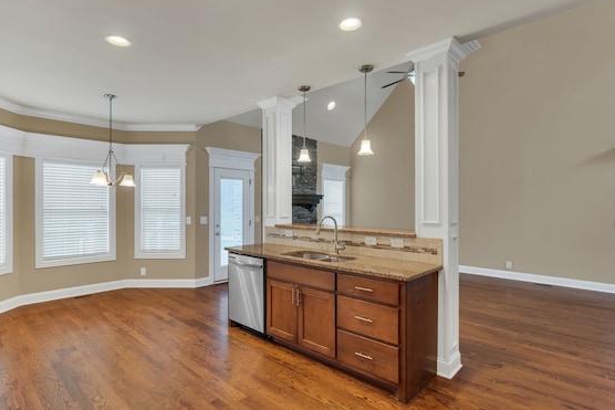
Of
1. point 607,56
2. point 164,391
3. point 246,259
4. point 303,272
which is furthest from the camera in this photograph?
point 607,56

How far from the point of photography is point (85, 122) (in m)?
4.99

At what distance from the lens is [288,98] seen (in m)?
4.17

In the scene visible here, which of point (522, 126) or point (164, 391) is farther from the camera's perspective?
point (522, 126)

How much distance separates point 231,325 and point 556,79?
20.2 ft

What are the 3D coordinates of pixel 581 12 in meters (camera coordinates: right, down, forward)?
(4.00, -2.82, 5.27)

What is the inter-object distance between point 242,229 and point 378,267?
3.82 meters

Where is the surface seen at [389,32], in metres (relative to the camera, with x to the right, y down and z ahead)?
(0.61, -1.28, 2.60)

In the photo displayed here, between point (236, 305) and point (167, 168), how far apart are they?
2.84 metres

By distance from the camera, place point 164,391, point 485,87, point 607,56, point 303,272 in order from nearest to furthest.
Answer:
1. point 164,391
2. point 303,272
3. point 607,56
4. point 485,87

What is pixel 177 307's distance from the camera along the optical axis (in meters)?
4.47

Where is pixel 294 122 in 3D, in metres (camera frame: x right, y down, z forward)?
(-0.26, -1.63, 6.82)

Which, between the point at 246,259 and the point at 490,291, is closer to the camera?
the point at 246,259

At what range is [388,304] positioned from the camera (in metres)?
2.47

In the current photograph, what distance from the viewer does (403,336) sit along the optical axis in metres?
2.39

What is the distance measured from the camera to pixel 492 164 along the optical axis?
642cm

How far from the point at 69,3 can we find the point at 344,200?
6.73 metres

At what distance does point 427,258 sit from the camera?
2863 mm

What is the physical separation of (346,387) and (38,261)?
14.7 feet

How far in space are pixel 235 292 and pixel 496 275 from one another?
4971 mm

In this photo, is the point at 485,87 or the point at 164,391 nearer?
the point at 164,391

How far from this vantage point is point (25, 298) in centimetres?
449

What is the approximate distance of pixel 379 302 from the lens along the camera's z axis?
8.25 feet
